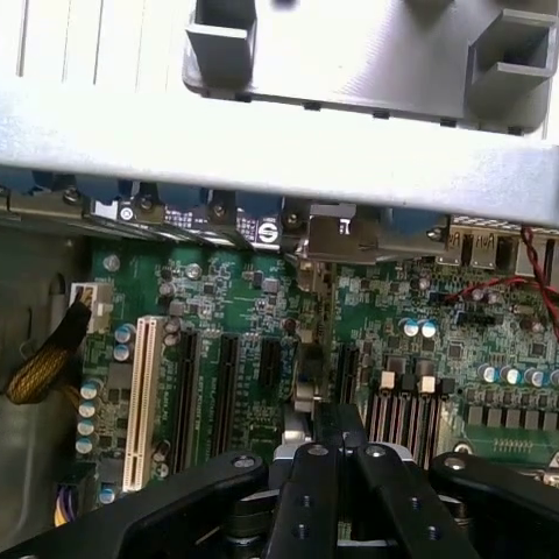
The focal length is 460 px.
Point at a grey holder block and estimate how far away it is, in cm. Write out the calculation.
Pixel: (514, 55)
Endpoints: (469, 62), (555, 68)
Span in the image = √((555 − 469)² + (68 − 62)²) = 86 px
Actual span ≈ 4.6 cm
Depth = focal length × actual span / span in the image = 460 × 4.6 / 86 = 24.6 cm
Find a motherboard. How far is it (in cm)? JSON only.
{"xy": [209, 346], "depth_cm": 23.9}
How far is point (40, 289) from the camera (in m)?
0.204
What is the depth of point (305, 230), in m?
0.130
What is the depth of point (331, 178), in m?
0.087
